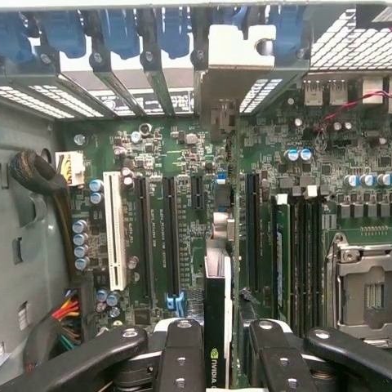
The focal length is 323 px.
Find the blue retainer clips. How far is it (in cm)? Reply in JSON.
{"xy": [120, 28], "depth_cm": 11.2}
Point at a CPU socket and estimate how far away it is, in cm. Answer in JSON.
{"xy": [371, 291], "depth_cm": 25.0}
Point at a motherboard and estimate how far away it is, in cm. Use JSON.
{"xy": [336, 162], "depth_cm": 24.3}
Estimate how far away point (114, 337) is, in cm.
10.0
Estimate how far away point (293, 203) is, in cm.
23.5
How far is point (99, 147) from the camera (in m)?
0.237
